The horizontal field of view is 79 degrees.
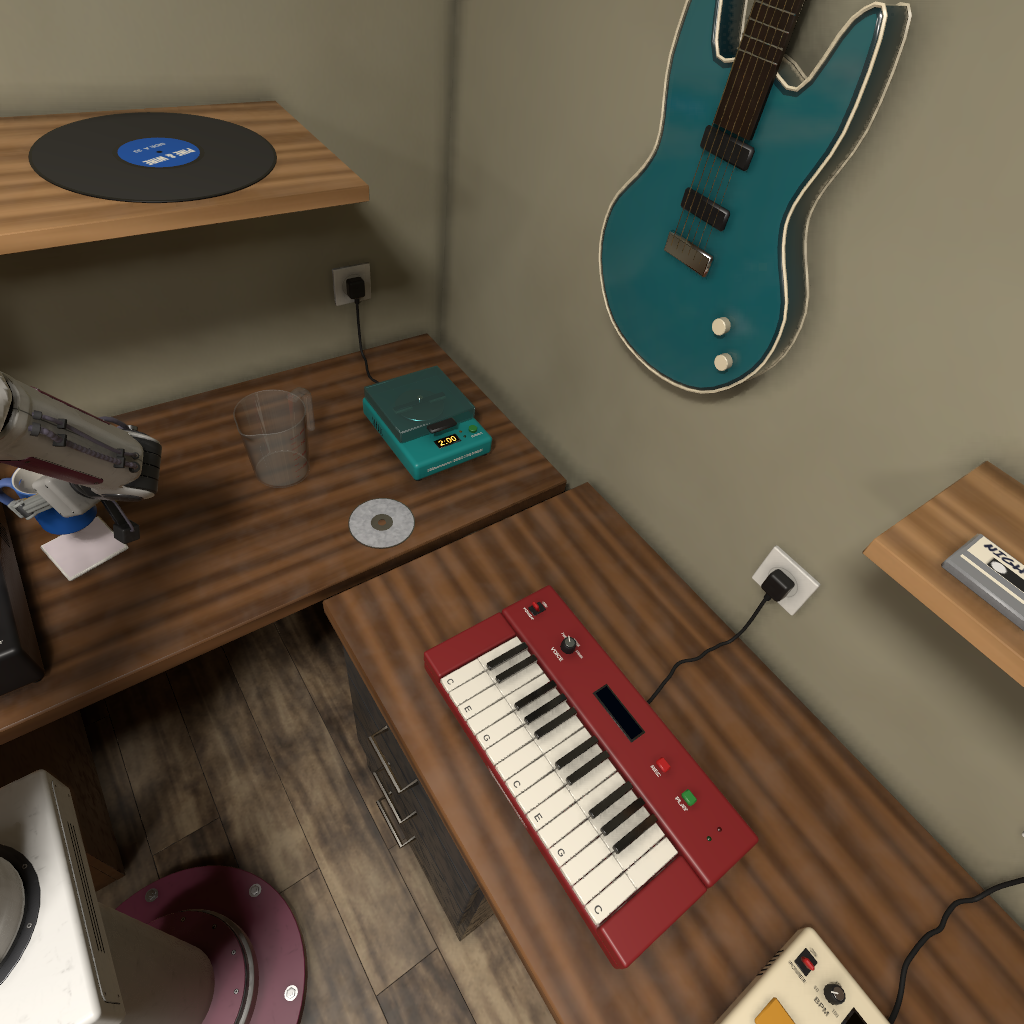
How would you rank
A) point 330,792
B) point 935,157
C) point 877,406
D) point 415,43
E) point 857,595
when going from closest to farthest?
1. point 935,157
2. point 877,406
3. point 857,595
4. point 415,43
5. point 330,792

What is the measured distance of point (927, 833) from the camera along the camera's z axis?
0.889 meters

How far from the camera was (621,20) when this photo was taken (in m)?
0.822

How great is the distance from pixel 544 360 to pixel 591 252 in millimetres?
263

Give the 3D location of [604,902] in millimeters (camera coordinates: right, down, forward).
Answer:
(110, 465, 732)

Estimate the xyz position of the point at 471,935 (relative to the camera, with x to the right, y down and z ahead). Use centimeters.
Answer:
(-9.2, 96.6, 140.3)

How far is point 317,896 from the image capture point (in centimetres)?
141.3

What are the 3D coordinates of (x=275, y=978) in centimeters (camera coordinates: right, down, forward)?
(-49.0, 96.6, 127.4)

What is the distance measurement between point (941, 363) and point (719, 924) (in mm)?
721

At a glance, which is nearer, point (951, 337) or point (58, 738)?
point (951, 337)

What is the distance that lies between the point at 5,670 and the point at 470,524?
71.0 centimetres

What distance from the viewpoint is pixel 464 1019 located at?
1.305 meters

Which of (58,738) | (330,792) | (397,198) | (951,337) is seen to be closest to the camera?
(951,337)

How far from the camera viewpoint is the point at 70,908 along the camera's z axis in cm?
64.2

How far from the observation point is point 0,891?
1.962 ft

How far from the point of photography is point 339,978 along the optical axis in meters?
1.323

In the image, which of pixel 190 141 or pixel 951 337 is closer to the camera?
pixel 951 337

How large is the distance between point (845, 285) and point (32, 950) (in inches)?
44.01

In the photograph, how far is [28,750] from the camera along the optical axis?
45.63 inches

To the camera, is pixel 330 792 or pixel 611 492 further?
pixel 330 792

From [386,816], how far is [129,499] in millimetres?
830

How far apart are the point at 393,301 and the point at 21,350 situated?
708 mm

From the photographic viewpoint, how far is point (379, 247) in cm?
130.9
